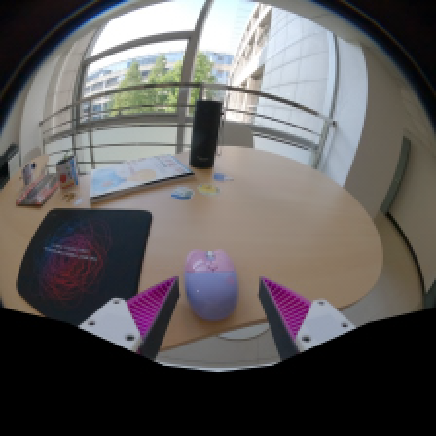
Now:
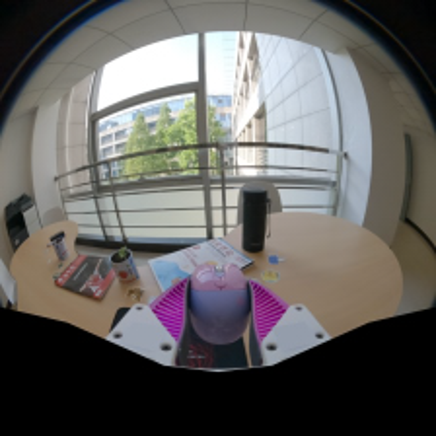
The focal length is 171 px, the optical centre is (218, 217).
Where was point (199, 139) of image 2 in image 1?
[182, 79]
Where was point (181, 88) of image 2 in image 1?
[175, 35]
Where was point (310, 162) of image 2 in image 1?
[295, 119]
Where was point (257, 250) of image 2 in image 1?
[206, 167]
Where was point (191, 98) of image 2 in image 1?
[183, 43]
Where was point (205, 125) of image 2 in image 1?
[191, 67]
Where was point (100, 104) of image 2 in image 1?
[94, 50]
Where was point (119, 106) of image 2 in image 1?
[112, 50]
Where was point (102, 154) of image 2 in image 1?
[86, 94]
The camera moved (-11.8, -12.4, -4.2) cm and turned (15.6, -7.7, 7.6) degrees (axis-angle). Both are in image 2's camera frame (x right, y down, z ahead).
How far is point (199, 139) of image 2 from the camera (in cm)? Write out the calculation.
Same point in image 1: (182, 79)
Lens distortion: too large to triangulate
Estimated depth ≈ 156.1 cm
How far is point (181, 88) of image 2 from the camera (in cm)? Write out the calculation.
Same point in image 1: (175, 35)
Lens distortion: too large to triangulate
Estimated depth ≈ 138.1 cm
